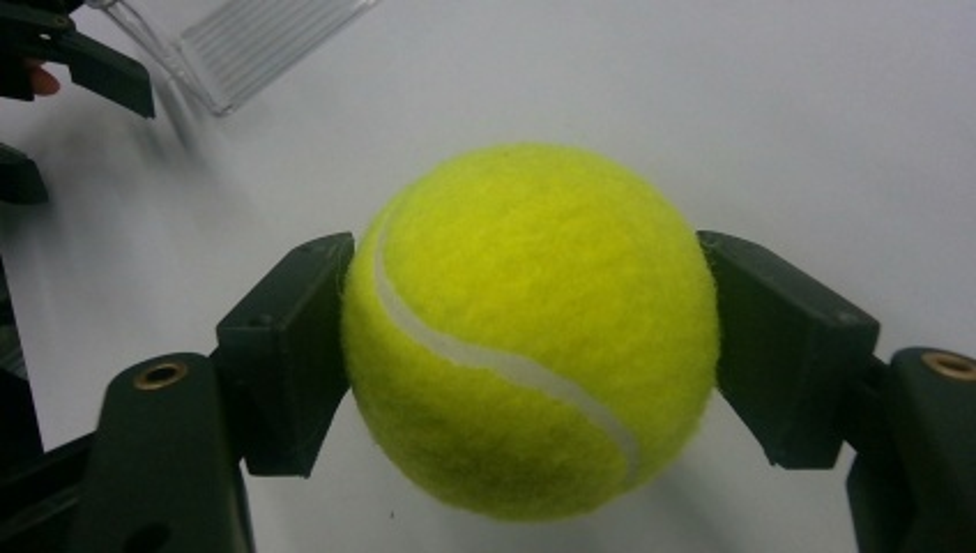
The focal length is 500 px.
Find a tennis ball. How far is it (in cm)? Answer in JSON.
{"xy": [530, 316], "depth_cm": 7.0}
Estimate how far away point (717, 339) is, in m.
0.087
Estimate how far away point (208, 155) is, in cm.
26.7
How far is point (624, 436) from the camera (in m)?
0.073
